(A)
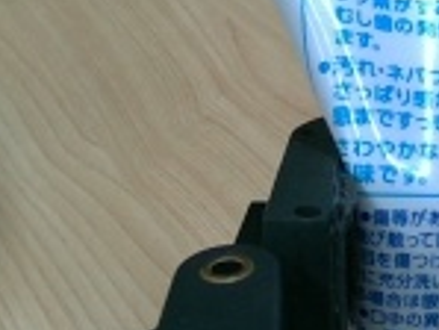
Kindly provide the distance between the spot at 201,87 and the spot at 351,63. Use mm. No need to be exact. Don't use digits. two hundred fifty-three millimetres
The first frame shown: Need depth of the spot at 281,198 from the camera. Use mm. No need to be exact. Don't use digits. seventy-nine millimetres
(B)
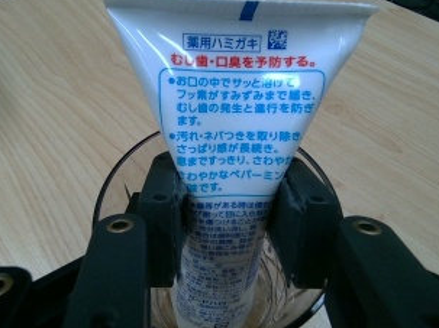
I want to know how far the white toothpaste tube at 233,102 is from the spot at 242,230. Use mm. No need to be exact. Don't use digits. thirty-six millimetres
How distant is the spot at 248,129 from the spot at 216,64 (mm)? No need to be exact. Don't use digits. eighteen millimetres
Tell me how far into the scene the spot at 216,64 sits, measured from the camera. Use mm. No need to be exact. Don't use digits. seventy-three millimetres
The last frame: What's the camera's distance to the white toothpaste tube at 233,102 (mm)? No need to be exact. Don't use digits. seventy-seven millimetres
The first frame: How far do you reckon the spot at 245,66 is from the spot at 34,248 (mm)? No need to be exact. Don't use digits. one hundred thirty millimetres
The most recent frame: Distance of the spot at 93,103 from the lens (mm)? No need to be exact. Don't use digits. two hundred sixty-three millimetres
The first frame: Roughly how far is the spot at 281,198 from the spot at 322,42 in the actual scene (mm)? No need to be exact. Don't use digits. twenty-two millimetres
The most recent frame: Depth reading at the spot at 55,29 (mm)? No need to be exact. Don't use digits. three hundred twenty-five millimetres
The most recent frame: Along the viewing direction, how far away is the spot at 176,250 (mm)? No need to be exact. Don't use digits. seventy-seven millimetres
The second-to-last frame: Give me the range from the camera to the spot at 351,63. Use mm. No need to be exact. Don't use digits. eighty-four millimetres
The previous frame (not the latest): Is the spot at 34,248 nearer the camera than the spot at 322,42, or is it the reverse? the spot at 322,42
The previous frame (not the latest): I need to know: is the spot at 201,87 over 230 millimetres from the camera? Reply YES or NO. YES
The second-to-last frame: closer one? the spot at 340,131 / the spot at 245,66 the spot at 340,131
